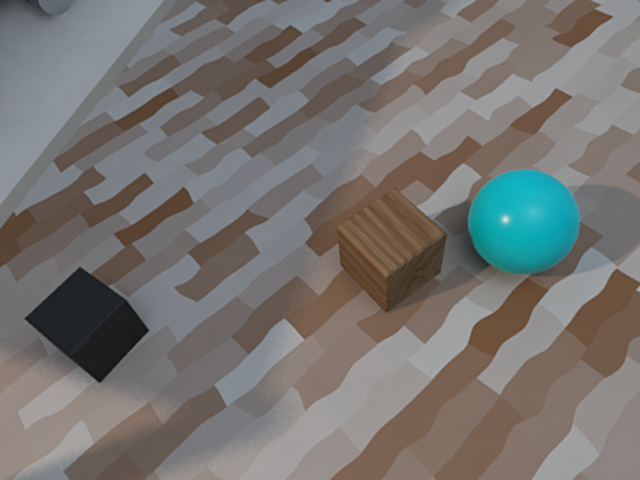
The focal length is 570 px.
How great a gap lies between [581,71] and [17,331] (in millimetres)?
337

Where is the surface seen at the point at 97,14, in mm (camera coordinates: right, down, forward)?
(-156, -158, 399)

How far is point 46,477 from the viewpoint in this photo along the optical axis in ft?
0.748

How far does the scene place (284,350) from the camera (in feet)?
0.822

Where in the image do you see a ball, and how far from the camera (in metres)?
(523, 221), 0.229 metres

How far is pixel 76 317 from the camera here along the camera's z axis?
23.4 centimetres

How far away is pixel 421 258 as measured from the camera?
24.0cm

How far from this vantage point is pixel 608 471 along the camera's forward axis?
0.211 m

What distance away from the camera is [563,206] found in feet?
0.755

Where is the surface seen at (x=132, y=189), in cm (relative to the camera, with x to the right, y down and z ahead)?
(-10.4, -2.8, 31.4)

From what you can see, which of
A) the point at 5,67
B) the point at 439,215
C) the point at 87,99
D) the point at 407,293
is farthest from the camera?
the point at 5,67

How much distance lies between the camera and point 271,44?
0.378m

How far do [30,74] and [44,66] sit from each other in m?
0.010

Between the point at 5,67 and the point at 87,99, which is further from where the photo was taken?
the point at 5,67

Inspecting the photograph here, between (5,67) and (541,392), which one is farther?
(5,67)

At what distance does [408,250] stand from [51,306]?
0.151 meters

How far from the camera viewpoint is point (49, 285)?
28.2 cm
